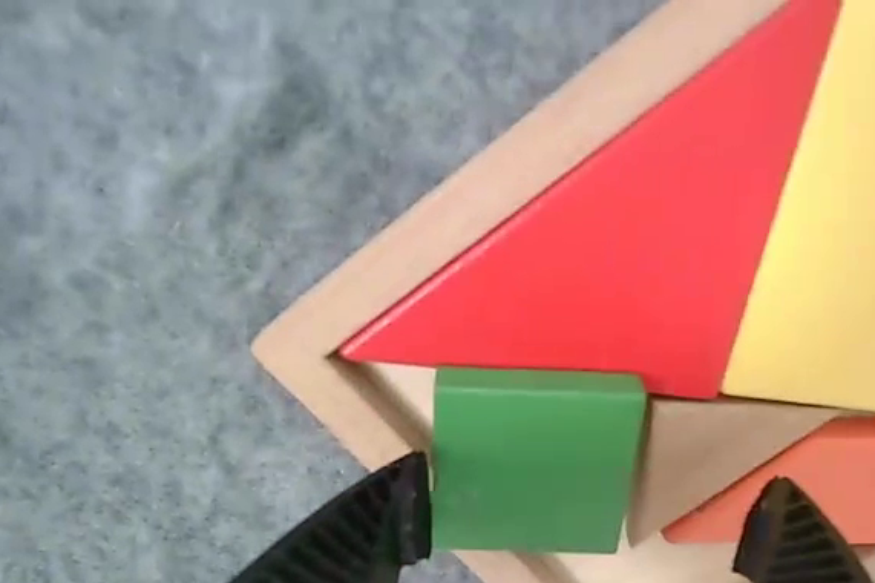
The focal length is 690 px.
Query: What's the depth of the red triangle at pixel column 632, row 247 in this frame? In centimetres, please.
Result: The picture puts the red triangle at pixel column 632, row 247 at a depth of 11.3 centimeters.
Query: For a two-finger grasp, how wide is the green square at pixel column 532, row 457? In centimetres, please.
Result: The breadth of the green square at pixel column 532, row 457 is about 3.7 centimeters.
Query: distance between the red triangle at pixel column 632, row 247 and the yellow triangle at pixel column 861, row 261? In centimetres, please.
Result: Measured point to point, the red triangle at pixel column 632, row 247 and the yellow triangle at pixel column 861, row 261 are 3.8 centimeters apart.
